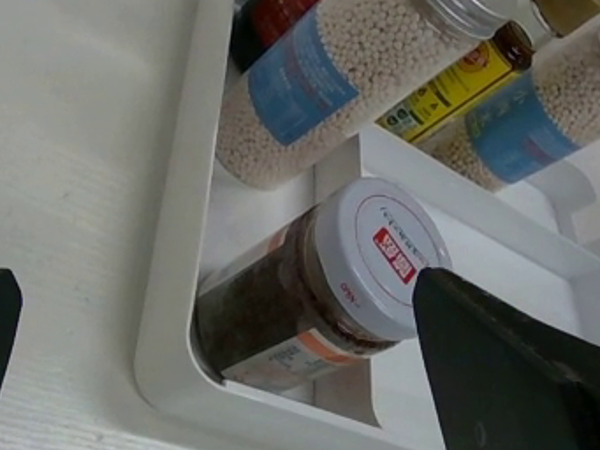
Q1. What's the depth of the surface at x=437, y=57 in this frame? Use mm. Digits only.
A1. 283

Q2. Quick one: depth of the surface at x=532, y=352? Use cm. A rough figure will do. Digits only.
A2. 10

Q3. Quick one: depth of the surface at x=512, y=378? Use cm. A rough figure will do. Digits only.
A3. 10

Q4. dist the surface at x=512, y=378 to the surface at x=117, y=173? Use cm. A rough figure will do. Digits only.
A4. 24

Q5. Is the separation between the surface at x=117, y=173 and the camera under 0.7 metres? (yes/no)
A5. yes

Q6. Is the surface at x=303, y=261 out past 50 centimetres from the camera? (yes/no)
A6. no

